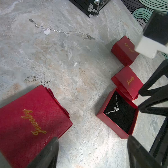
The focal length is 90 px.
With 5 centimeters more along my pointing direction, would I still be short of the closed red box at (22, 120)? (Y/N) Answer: N.
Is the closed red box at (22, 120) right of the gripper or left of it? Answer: Left.
